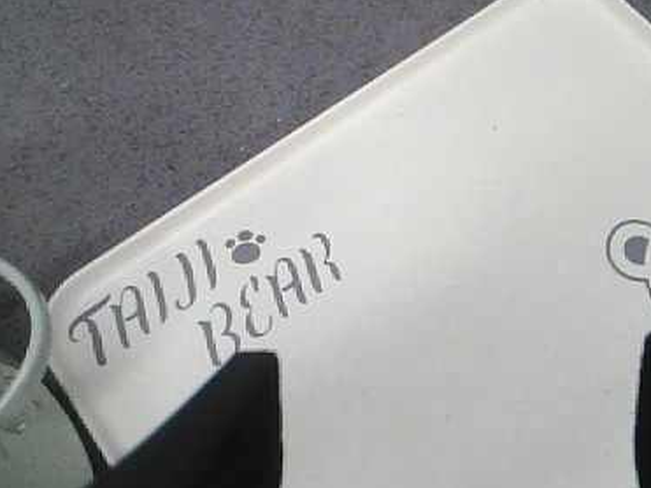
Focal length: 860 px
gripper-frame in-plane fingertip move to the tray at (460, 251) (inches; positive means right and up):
[0.3, -5.4]
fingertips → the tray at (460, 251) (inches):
13.6
